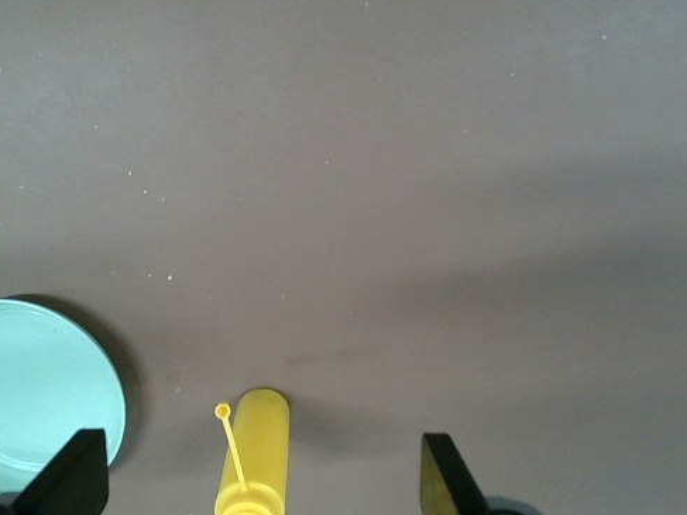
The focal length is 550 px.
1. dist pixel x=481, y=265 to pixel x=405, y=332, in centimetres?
Approx. 8.6 cm
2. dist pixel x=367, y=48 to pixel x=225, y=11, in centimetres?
Approx. 11.5 cm
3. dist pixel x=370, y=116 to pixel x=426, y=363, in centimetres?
Approx. 21.9 cm
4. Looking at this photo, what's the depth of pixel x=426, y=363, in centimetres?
Approx. 48.9 cm
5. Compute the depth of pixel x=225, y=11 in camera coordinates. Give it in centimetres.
Approx. 41.7 cm
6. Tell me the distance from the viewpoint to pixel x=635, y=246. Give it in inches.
Approx. 18.4 in
